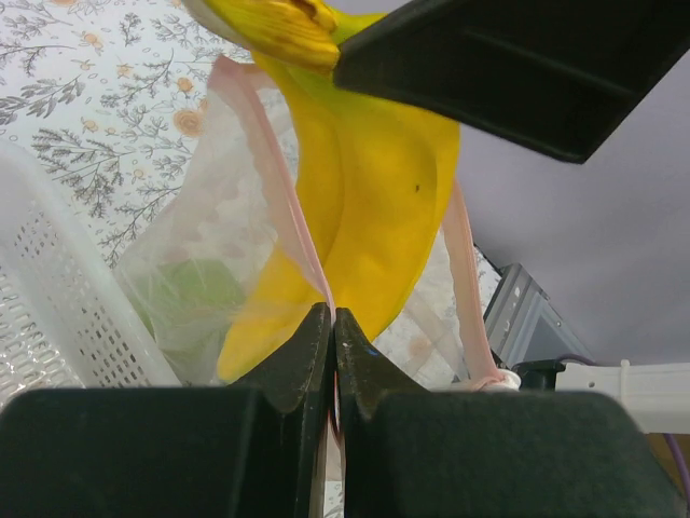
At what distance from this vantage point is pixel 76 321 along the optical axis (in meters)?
0.330

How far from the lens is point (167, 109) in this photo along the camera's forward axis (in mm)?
491

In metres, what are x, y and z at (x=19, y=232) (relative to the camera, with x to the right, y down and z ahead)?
(-0.248, -0.024, 0.327)

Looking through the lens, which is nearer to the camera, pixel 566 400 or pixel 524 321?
pixel 566 400

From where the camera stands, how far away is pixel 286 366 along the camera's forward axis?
0.089 m

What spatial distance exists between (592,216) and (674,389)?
0.315 meters

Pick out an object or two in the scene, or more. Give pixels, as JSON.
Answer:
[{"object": "zipper", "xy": [283, 183]}]

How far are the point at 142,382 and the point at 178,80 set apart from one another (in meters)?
0.376

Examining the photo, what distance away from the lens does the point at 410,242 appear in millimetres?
146

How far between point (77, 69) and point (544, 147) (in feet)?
1.650

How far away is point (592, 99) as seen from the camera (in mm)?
117

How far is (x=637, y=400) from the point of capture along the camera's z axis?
37.9cm

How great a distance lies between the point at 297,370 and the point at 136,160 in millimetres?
439

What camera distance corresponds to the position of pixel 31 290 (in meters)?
0.353

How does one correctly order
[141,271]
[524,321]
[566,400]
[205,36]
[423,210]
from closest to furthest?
[566,400], [423,210], [141,271], [205,36], [524,321]

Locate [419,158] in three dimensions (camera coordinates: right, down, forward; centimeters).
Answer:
(2.7, -3.3, 13.5)

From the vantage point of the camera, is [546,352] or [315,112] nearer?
[315,112]

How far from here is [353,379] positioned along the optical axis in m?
0.082
